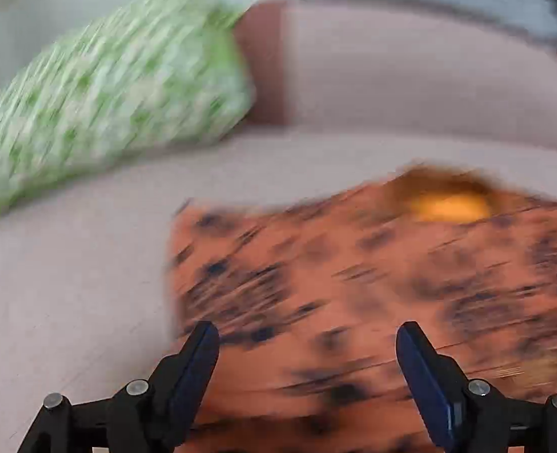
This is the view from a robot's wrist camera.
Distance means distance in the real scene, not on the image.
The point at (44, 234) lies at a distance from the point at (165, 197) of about 19.4 centimeters.
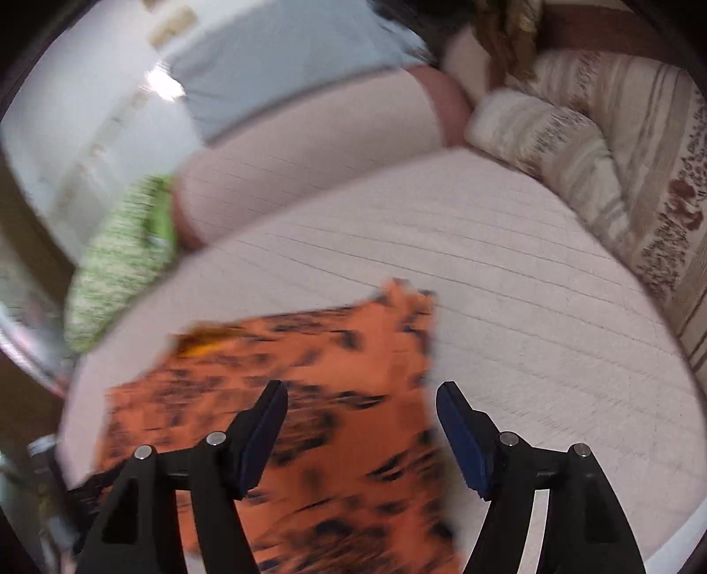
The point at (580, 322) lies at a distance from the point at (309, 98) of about 65.7 centimeters.
